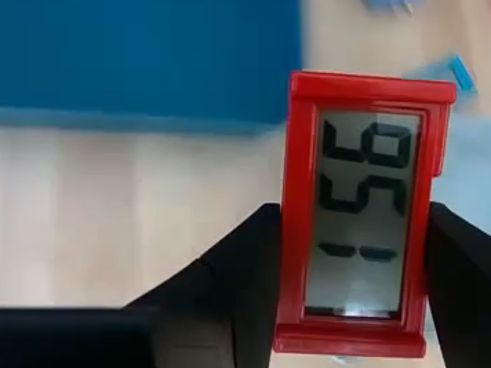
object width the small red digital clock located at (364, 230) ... 3.2 centimetres
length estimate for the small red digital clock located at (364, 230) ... 6.1 centimetres
